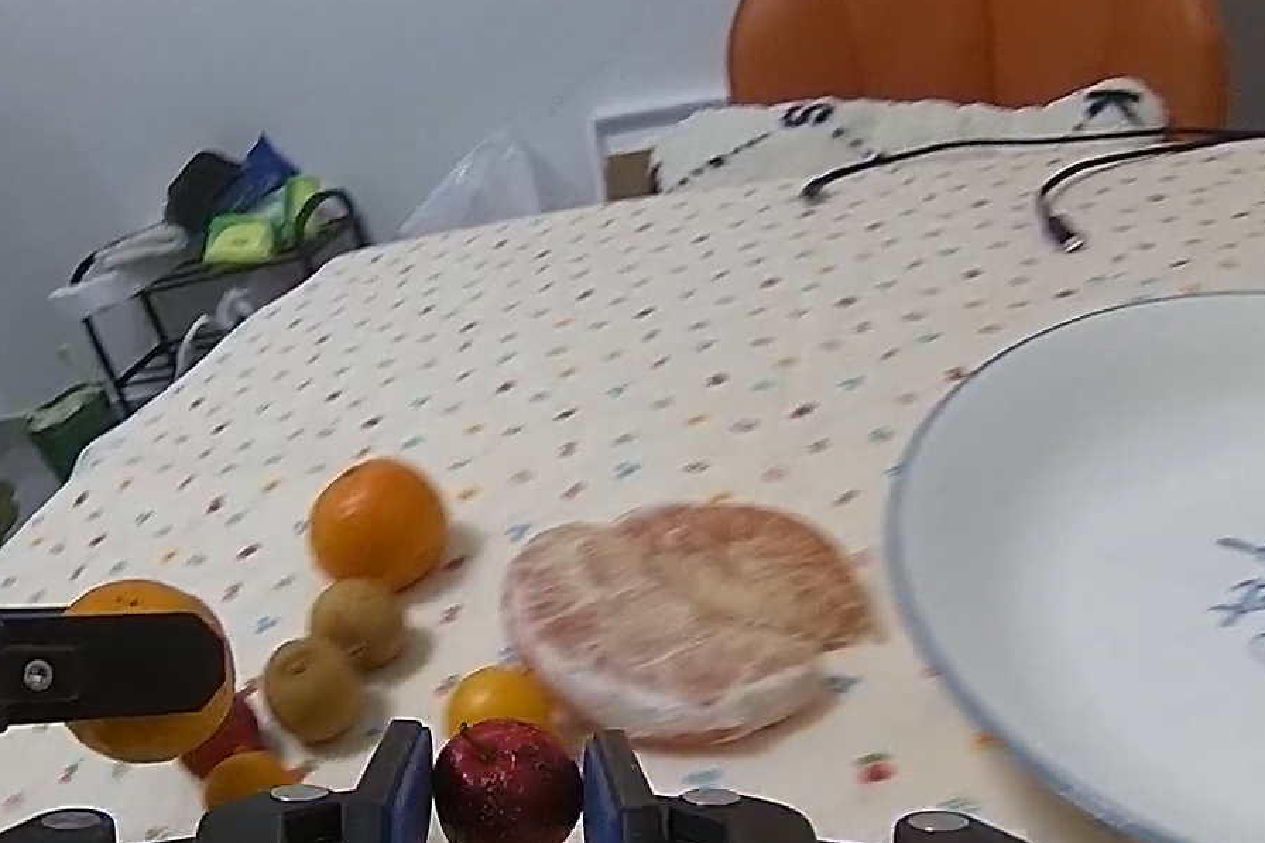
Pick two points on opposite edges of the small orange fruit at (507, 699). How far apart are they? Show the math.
Actual size ≈ 2.4 cm
Endpoints: (447, 700), (552, 699)
Size in pixels = sqrt((552 - 447)^2 + (700 - 699)^2) = 105 px
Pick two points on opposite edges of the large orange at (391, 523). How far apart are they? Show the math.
Actual size ≈ 4.0 cm
Endpoints: (313, 509), (445, 534)
Size in pixels = sqrt((445 - 313)^2 + (534 - 509)^2) = 134 px
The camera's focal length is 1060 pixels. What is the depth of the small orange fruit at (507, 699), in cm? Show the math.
Depth = focal length * actual size / size in pixels = 1060 * 2.4 / 105 = 24.2 cm
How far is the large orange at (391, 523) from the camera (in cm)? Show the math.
Depth = focal length * actual size / size in pixels = 1060 * 4.0 / 134 = 31.6 cm
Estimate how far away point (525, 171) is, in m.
1.68
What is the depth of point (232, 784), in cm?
24.1
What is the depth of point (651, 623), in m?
0.25
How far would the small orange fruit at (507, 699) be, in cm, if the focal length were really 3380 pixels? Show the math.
Depth = focal length * actual size / size in pixels = 3380 * 2.4 / 105 = 77.3 cm
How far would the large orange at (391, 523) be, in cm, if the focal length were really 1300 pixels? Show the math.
Depth = focal length * actual size / size in pixels = 1300 * 4.0 / 134 = 38.8 cm
